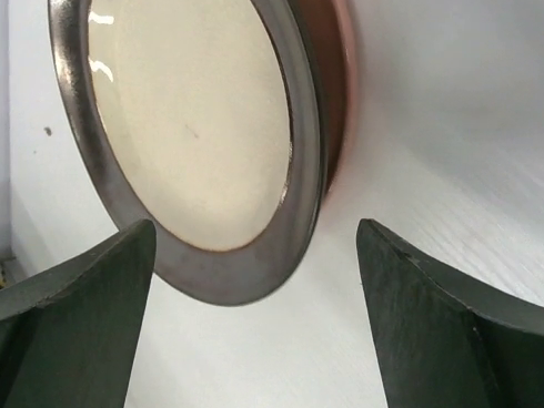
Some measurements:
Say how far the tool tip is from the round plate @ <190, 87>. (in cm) 11.2 centimetres
